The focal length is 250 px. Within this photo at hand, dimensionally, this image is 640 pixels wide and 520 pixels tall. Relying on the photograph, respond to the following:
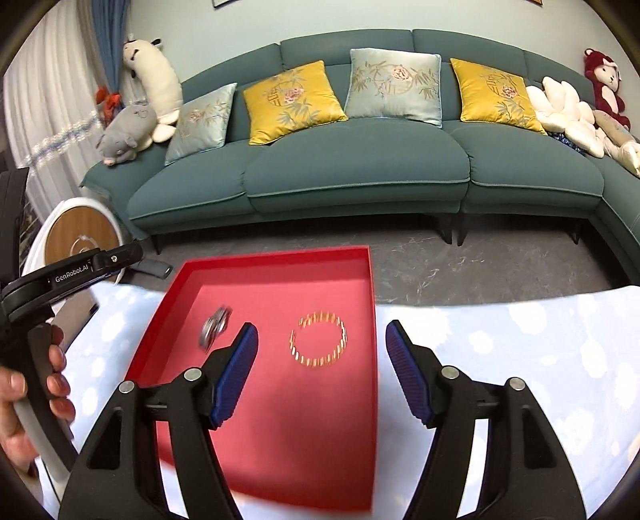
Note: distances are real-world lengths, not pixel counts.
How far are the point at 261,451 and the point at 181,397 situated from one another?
0.15 metres

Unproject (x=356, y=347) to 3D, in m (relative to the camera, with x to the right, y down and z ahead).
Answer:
(0.035, 0.083, 0.222)

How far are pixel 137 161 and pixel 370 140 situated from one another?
3.759ft

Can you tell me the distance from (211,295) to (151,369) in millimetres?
131

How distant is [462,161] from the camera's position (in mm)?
585

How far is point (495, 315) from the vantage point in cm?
20.7

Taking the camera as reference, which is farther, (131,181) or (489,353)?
(131,181)

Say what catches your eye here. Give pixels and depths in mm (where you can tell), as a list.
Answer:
- gold bracelet (318,339)
- red tray (280,420): 178 mm

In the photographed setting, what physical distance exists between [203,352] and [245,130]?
112.1 cm

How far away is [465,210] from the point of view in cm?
70.6

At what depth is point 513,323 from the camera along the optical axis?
19.4 centimetres

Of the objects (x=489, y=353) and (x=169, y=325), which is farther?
(x=169, y=325)

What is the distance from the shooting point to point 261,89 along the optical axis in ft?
3.03

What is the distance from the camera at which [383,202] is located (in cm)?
69.8

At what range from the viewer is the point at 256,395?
7.87 inches

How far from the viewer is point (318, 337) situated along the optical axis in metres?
0.24

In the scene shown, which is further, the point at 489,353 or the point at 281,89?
the point at 281,89

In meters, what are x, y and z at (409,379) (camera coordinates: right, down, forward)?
(0.035, 0.047, 0.084)
